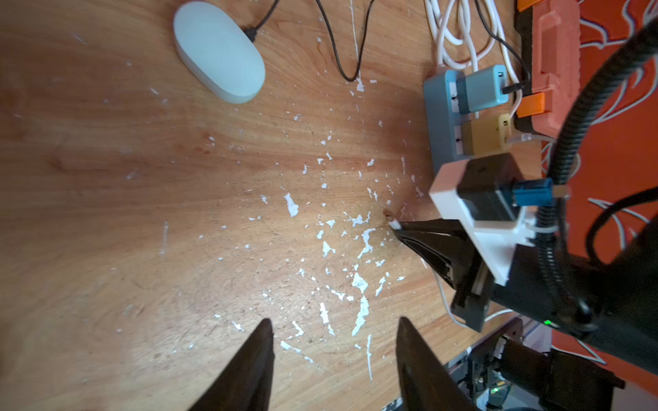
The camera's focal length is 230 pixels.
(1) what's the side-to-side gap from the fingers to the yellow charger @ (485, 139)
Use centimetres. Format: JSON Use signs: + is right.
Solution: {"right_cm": 18.2}
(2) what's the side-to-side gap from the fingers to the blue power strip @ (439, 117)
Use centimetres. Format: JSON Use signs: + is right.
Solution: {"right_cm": 13.5}
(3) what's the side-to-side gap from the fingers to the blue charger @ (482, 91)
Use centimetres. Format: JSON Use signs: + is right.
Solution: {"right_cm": 17.1}
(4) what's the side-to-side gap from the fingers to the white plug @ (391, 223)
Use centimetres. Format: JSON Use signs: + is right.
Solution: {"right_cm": 6.8}
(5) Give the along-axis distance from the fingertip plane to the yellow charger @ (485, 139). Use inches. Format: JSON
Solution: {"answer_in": 8.3}
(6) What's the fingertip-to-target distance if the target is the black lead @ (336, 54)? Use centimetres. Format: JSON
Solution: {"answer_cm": 21.7}
